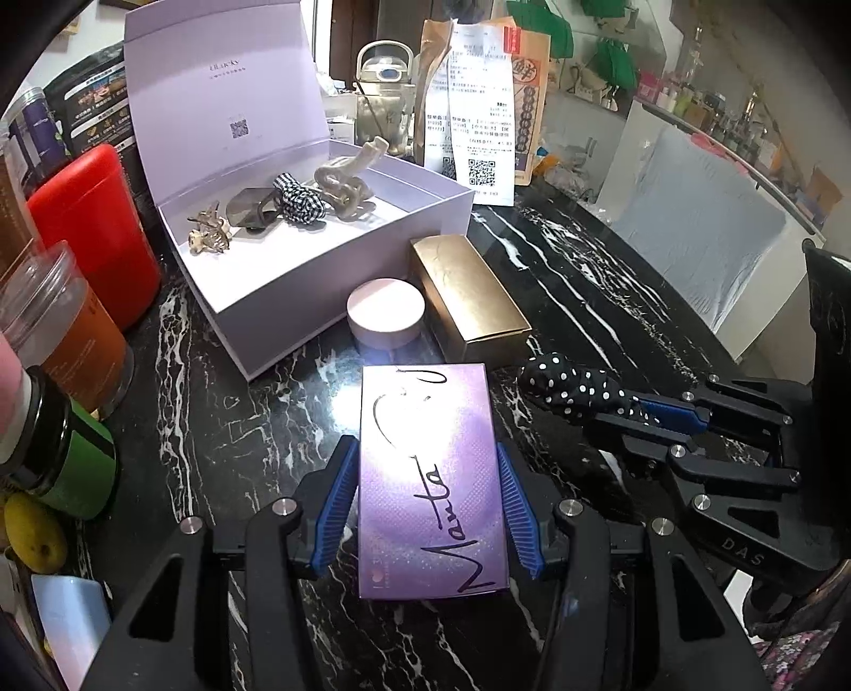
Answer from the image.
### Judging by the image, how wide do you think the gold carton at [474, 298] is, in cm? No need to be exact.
Around 6 cm.

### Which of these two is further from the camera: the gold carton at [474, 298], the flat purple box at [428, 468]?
The gold carton.

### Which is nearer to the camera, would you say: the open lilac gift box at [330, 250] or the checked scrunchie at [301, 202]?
The open lilac gift box.

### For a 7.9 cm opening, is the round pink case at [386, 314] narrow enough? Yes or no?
Yes.

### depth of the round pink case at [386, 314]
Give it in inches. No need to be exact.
Around 8 in.

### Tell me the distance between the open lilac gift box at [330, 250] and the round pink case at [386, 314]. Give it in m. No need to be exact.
Around 0.05 m.

